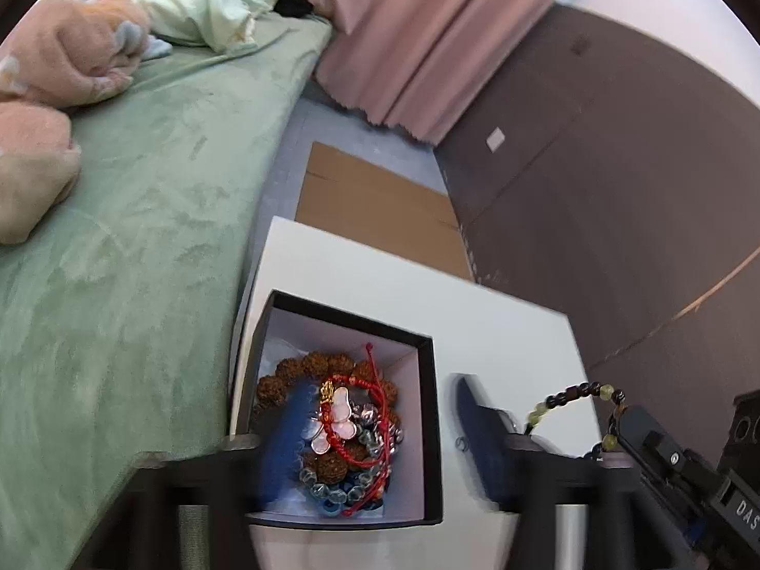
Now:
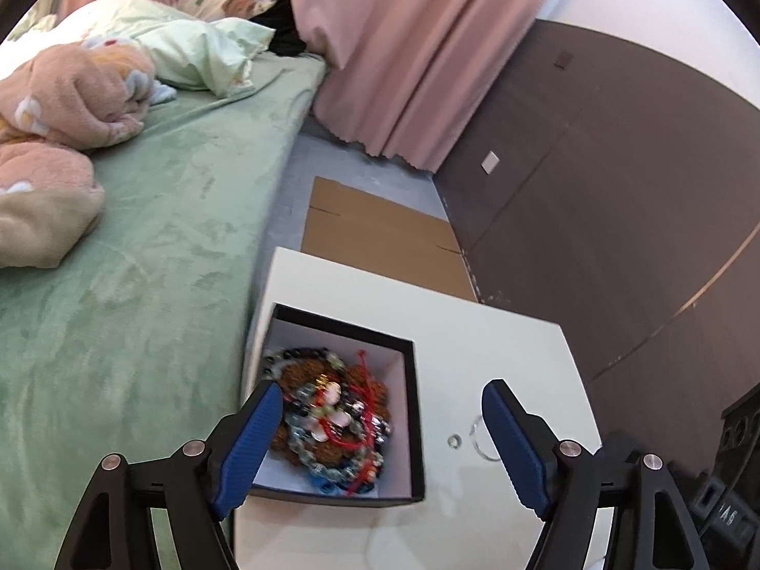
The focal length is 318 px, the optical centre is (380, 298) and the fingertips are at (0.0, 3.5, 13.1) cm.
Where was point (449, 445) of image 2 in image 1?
[457, 448]
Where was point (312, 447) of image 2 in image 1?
[313, 462]
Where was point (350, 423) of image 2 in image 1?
[358, 433]
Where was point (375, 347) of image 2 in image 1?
[386, 341]
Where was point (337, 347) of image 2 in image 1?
[342, 340]
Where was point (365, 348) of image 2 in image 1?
[373, 341]
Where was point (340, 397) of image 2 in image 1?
[348, 403]
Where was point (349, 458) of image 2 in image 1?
[355, 473]
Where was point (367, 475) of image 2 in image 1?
[376, 493]
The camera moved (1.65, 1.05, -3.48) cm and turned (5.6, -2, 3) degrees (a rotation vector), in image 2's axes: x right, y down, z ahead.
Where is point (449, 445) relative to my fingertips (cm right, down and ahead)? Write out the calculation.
Same point in image 1: (457, 448)
Lens distortion: noticeable, but triangulation still works here
Corrected for the turn = (457, 448) rotated by (-5.6, 2, -3) degrees = (482, 485)
Shift in y = 485 − 445 = 40 px
Pixels from centre = 485 − 298 = 187 px
Depth = (focal length × move down − pixels from centre × move ahead) / shift = (318 × 1.05 − 187 × (-3.48)) / 40 = (333.9 − (-650.76)) / 40 = 984.66 / 40 = 24.6 cm
Right of the camera ≈ 5.9 cm
Down from the camera ≈ 12.5 cm
Offset = (right, down, depth) − fingertips = (5.9, 12.5, 24.6) − (0.0, 3.5, 13.1) = (5.9, 9.0, 11.5) cm
Would the fingertips close on that exact spot? no
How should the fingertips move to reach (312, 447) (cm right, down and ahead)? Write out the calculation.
Same point in image 1: (313, 462)
Lens distortion: noticeable, but triangulation still works here
Corrected for the turn = (313, 462) rotated by (-5.6, 2, -3) degrees = (331, 506)
Shift in y = 506 − 447 = 59 px
Pixels from centre = 506 − 298 = 208 px
Depth = (focal length × move down − pixels from centre × move ahead) / shift = (318 × 1.05 − 208 × (-3.48)) / 59 = (333.9 − (-723.84)) / 59 = 1057.74 / 59 = 17.9 cm
Right of the camera ≈ -4.2 cm
Down from the camera ≈ 9.2 cm
Offset = (right, down, depth) − fingertips = (-4.2, 9.2, 17.9) − (0.0, 3.5, 13.1) = (-4.2, 5.7, 4.8) cm
Would the fingertips close on that exact spot? no
